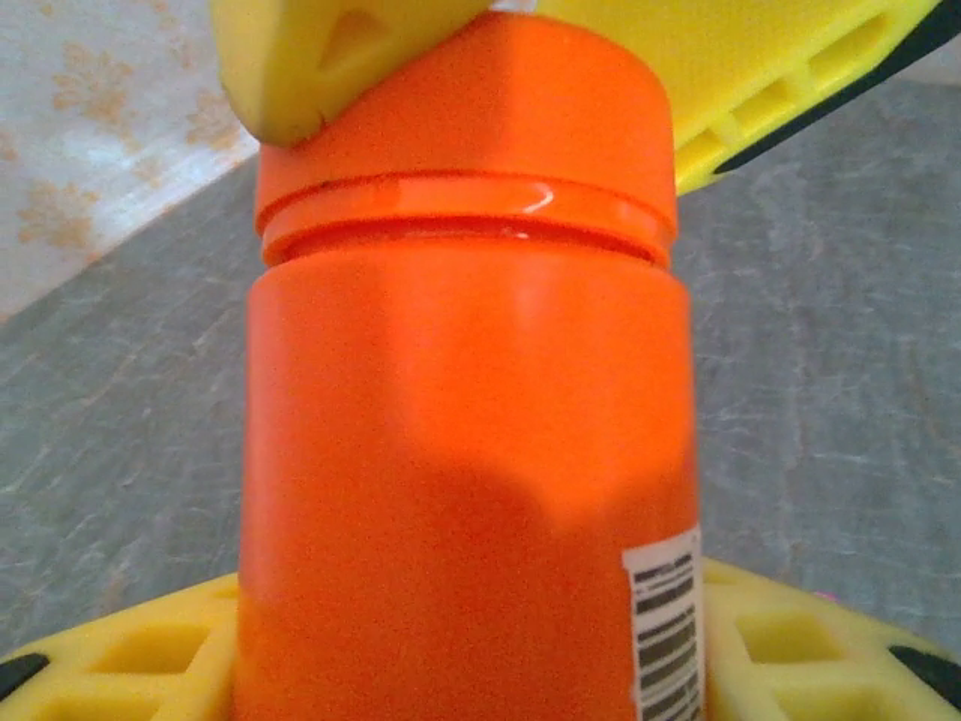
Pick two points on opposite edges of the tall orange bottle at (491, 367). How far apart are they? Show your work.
Physical size ≈ 4.6 cm
Endpoints: (250, 367), (689, 367)
Size in the image = 689 − 250 = 439 px
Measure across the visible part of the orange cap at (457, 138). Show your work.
Physical size ≈ 3.8 cm
Endpoints: (313, 138), (671, 138)
Size in the image = 671 − 313 = 358 px
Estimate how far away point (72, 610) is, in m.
0.253
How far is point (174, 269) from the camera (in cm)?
41.6
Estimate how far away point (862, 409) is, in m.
0.266
